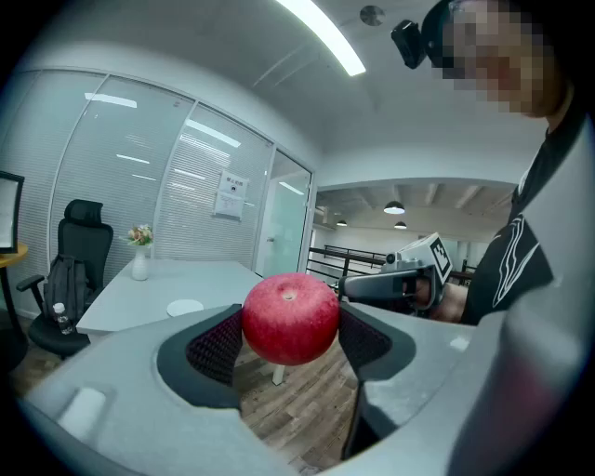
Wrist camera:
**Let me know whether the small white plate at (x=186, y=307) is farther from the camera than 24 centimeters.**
yes

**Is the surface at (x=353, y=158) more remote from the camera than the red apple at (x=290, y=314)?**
yes

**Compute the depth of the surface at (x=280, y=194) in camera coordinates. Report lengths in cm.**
approx. 210.1 centimeters

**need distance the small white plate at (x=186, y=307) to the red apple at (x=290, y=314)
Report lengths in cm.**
approx. 66.6 centimeters

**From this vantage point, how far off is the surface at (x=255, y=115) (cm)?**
approx. 151.5 centimeters

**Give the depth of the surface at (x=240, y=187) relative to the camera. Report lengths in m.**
approx. 1.513 meters

